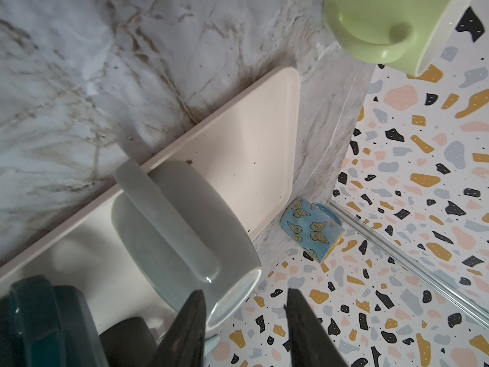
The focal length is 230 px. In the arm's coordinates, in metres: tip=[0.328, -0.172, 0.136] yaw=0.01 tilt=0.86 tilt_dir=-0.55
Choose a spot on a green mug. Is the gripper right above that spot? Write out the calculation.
Green mug: pixel (393, 6)
Where the gripper would land: (162, 197)
Offset right in the picture ≈ 0.208 m
Offset up in the picture ≈ 0.045 m
Picture right, in the arm's axes = (cos(yaw), sin(yaw)) = (cos(0.01), sin(0.01)) = (1.000, 0.010)
Picture up, in the arm's axes = (-sin(yaw), cos(yaw)) = (-0.010, 1.000)
Move = offset right * picture right + offset up * picture up = 0.208 * (1.000, 0.010) + 0.045 * (-0.010, 1.000) = (0.208, 0.047) m
Target = tip + move = (0.328, -0.172) + (0.208, 0.047) = (0.536, -0.125) m
Distance to move = sqrt(0.208^2 + 0.047^2) = 0.213 m
Lined up (within 0.02 m)? 0.213 >= 0.02, so no
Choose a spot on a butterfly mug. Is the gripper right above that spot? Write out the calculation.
Butterfly mug: pixel (312, 225)
Where the gripper would land: (162, 197)
Offset right in the picture ≈ 0.225 m
Offset up in the picture ≈ -0.316 m
Picture right, in the arm's axes = (cos(yaw), sin(yaw)) = (cos(0.01), sin(0.01)) = (1.000, 0.010)
Picture up, in the arm's axes = (-sin(yaw), cos(yaw)) = (-0.010, 1.000)
Move = offset right * picture right + offset up * picture up = 0.225 * (1.000, 0.010) + (-0.316) * (-0.010, 1.000) = (0.228, -0.314) m
Target = tip + move = (0.328, -0.172) + (0.228, -0.314) = (0.556, -0.486) m
Distance to move = sqrt(0.228^2 + (-0.314)^2) = 0.388 m
Lined up (within 0.02 m)? 0.388 >= 0.02, so no
